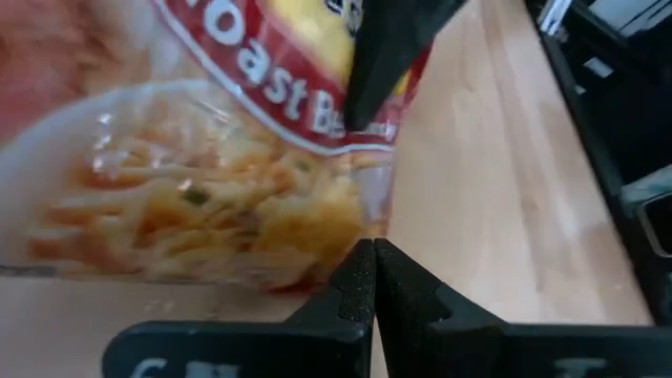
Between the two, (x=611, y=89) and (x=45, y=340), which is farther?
(x=611, y=89)

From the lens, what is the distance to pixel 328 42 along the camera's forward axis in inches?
3.50

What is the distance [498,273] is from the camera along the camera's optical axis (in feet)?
0.529

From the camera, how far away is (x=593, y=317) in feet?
0.578

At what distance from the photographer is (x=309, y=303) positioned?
0.064 meters

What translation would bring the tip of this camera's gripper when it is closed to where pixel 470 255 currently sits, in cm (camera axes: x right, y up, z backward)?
(5.2, -1.1, -5.0)

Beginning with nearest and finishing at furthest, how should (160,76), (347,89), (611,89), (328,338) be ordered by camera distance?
(328,338), (160,76), (347,89), (611,89)

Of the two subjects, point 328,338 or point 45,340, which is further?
point 45,340

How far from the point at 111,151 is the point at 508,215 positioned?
0.612ft

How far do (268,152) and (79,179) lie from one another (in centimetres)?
4.2

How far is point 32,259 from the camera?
0.078m

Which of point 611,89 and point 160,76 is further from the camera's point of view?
point 611,89

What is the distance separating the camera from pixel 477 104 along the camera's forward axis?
0.244 meters

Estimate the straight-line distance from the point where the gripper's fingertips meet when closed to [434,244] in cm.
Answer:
5.4

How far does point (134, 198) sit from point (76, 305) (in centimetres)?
3.6

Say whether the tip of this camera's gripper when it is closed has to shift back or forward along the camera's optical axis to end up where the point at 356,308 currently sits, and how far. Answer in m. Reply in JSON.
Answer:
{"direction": "back", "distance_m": 0.047}

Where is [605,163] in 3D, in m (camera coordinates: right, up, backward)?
(0.223, 0.025, -0.282)

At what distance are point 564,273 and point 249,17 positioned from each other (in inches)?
7.84

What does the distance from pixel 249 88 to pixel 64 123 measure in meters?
0.039

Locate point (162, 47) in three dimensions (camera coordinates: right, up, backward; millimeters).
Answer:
(-38, 31, -73)

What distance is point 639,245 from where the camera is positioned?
0.224m

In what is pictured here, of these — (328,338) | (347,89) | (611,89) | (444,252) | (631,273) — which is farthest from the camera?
(611,89)

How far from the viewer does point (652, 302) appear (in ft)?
0.671

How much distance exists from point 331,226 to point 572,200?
0.698 feet

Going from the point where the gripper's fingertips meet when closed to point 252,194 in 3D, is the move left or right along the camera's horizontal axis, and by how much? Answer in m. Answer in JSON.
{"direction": "left", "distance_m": 0.033}

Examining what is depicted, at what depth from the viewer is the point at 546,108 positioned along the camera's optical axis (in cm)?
30.4

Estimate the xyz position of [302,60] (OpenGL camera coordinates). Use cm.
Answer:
(-0.9, 3.4, -8.8)
